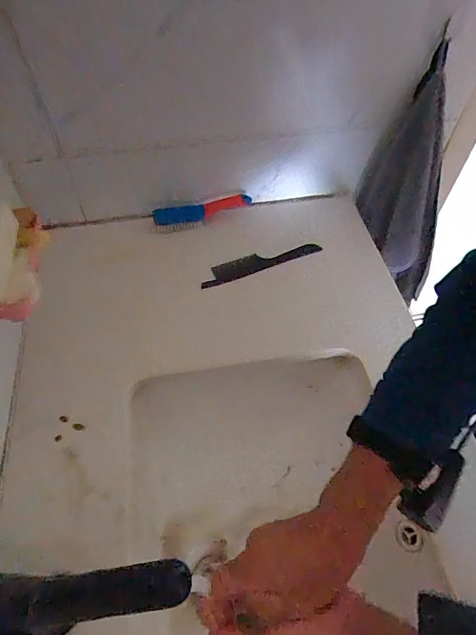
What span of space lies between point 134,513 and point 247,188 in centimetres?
51.2

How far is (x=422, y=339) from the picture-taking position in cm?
36.5

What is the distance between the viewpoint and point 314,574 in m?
0.32

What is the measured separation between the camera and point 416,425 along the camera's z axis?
0.36 metres

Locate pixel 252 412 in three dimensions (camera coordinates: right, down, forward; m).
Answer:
(0.021, 0.140, 0.594)

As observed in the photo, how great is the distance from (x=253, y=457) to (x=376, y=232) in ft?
1.34

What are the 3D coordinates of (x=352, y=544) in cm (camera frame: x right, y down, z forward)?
(9.2, 18.4, 32.7)

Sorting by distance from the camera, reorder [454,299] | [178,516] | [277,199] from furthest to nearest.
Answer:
[277,199], [178,516], [454,299]

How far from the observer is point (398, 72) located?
0.57 meters

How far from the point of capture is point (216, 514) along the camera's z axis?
1.804 ft

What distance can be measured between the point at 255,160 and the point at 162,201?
6.65 inches

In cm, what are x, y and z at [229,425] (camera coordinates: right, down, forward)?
(-1.3, 15.6, 58.6)

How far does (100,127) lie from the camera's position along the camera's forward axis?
496 millimetres

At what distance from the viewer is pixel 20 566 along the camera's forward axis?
0.45 metres

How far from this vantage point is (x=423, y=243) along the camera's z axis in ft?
2.16

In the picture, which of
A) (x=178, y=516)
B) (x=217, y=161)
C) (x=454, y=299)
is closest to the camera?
(x=454, y=299)

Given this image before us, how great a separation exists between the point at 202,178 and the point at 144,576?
0.53 meters

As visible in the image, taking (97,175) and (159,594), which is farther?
(97,175)

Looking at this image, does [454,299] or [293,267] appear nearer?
[454,299]

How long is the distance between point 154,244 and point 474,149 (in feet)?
1.85

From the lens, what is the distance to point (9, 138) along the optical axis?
0.54 metres

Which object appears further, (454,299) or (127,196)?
(127,196)

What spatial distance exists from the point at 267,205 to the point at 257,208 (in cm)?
1.8
